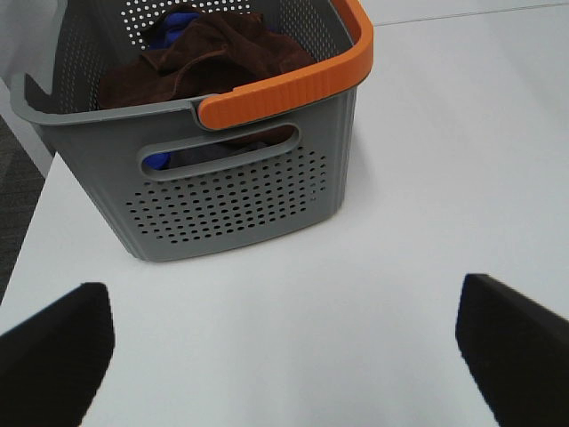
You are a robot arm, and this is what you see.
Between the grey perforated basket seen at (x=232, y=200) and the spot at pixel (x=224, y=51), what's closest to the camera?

grey perforated basket seen at (x=232, y=200)

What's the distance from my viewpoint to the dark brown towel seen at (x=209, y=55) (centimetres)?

45.4

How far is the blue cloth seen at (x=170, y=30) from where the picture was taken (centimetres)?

59.0

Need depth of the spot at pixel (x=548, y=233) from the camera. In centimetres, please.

42.5

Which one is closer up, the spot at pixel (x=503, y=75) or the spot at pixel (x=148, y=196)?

spot at pixel (x=148, y=196)

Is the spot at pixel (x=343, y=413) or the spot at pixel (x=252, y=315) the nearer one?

spot at pixel (x=343, y=413)

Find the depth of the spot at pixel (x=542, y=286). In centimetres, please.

38.9

